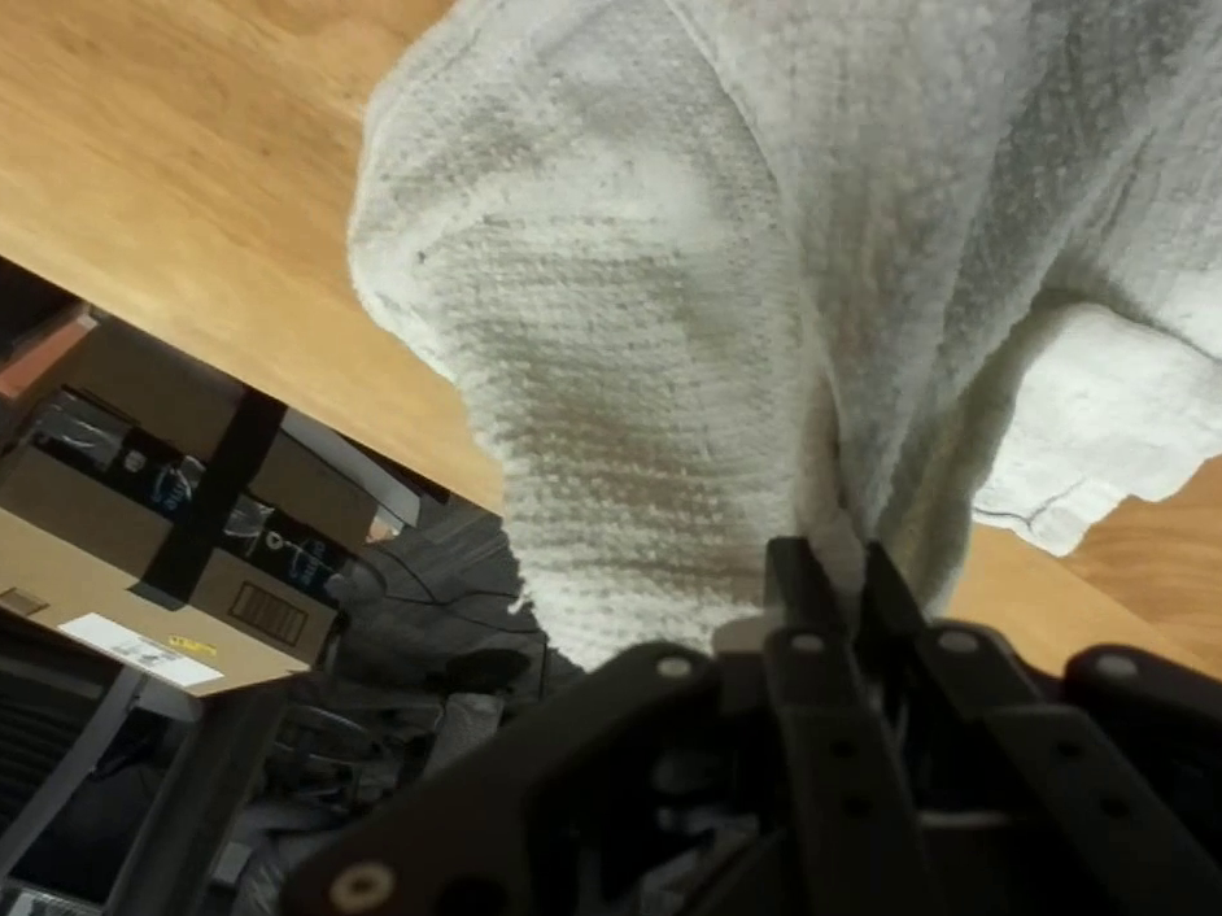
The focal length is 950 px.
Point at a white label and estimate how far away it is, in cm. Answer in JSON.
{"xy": [101, 633], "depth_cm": 99.5}
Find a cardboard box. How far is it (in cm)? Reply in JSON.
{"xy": [73, 527], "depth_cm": 83.0}
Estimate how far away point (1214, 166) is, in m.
0.198
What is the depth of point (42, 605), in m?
0.959
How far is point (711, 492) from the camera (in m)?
0.182
